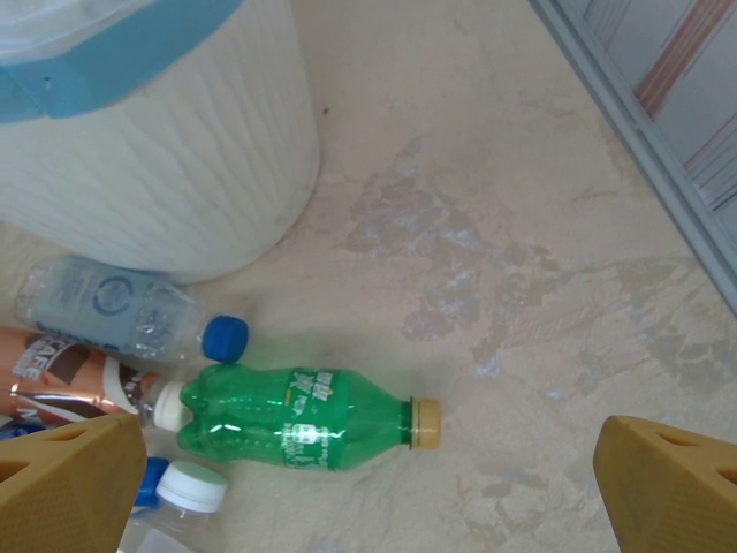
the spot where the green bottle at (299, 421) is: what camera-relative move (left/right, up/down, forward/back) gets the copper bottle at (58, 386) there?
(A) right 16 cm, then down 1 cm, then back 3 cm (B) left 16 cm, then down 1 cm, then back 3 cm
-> A
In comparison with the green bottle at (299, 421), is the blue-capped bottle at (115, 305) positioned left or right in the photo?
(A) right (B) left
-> B
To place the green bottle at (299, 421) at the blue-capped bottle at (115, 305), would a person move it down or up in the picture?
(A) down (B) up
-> B
